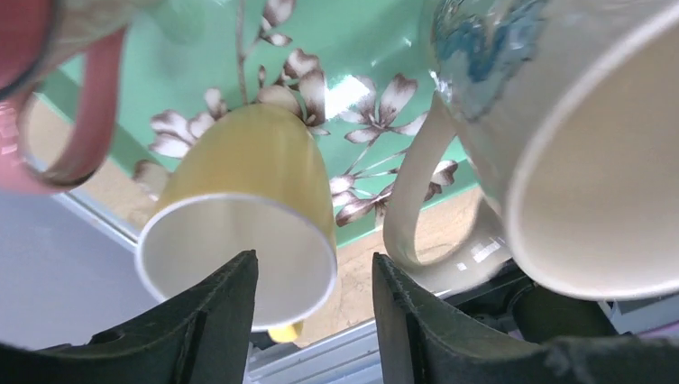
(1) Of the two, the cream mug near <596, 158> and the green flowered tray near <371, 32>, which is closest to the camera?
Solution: cream mug
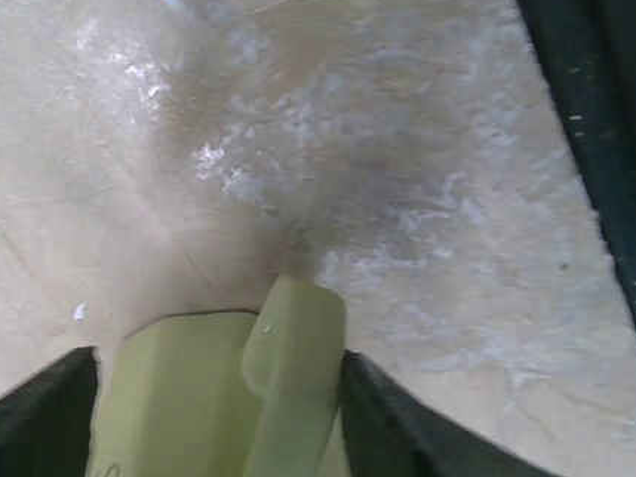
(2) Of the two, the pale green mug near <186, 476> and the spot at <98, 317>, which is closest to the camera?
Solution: pale green mug near <186, 476>
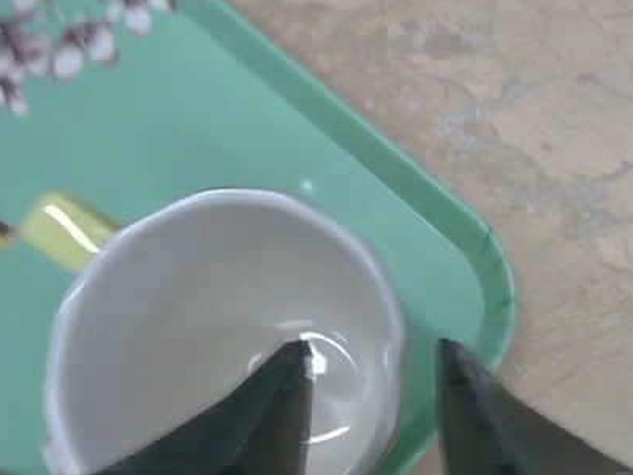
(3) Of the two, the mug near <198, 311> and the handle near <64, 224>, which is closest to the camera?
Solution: mug
